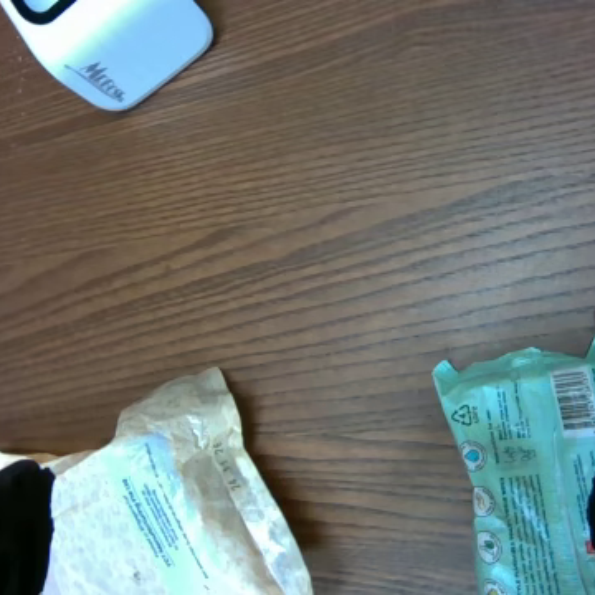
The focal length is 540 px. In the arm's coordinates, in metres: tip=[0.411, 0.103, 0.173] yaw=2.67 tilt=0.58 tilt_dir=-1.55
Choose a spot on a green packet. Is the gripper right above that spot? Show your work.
Green packet: at (531, 404)
Going straight down, the gripper lands at: (439, 396)
Offset right in the picture ≈ 0.040 m
Offset up in the picture ≈ -0.001 m
Picture right, in the arm's axes = (cos(yaw), sin(yaw)) = (cos(2.67), sin(2.67)) = (-0.891, 0.454)
Picture up, in the arm's axes = (-sin(yaw), cos(yaw)) = (-0.454, -0.891)
Move = offset right · picture right + offset up · picture up = 0.040 · (-0.891, 0.454) + (-0.001) · (-0.454, -0.891) = (-0.035, 0.019) m
New position = tip + move = (0.411, 0.103) + (-0.035, 0.019) = (0.376, 0.122) m
Distance to move = √((-0.035)² + 0.019²) = 0.040 m
Lined up (within 0.02 m)? 0.040 ≥ 0.02, so no
